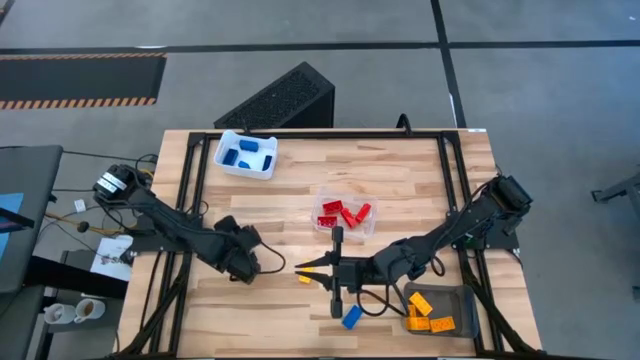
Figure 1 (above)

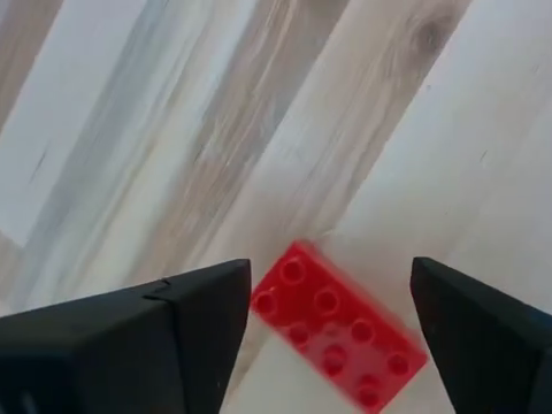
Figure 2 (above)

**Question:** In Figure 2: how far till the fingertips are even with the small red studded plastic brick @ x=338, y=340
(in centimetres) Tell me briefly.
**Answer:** Around 1.3 cm to go.

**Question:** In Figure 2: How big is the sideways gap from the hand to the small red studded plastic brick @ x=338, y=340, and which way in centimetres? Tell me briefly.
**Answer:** Looks like 0.5 cm right.

